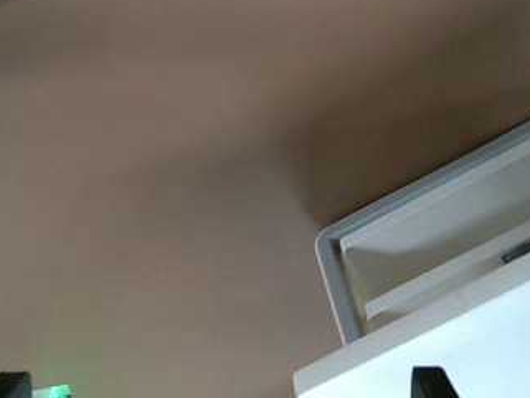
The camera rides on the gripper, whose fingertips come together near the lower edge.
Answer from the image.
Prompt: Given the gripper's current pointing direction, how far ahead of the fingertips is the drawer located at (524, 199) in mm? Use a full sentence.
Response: Ignoring sideways offset, the drawer located at (524, 199) is ahead of the fingertips along the gripper's pointing direction by 322 mm.

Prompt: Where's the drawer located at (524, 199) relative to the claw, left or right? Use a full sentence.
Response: The side of the gripper that the drawer located at (524, 199) is on is the right.

